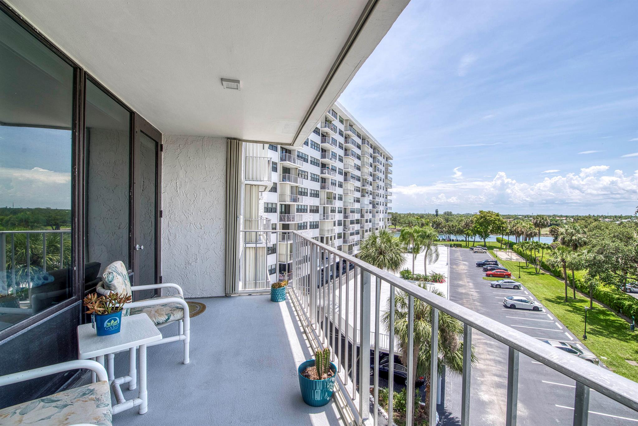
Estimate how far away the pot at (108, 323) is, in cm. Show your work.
Edge pixels: (92, 324), (121, 321)
Actual size ≈ 20.8 cm
Size in the image = √((121 - 92)² + (324 - 321)²) = 29 px
Focal length ≈ 270 px
Distance = focal length × actual size / size in the image = 270 × 20.8 / 29 = 193.7 cm
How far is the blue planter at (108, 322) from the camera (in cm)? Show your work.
Edge pixels: (92, 325), (121, 321)
Actual size ≈ 20.8 cm
Size in the image = √((121 - 92)² + (325 - 321)²) = 29 px
Distance = focal length × actual size / size in the image = 270 × 20.8 / 29 = 193.7 cm
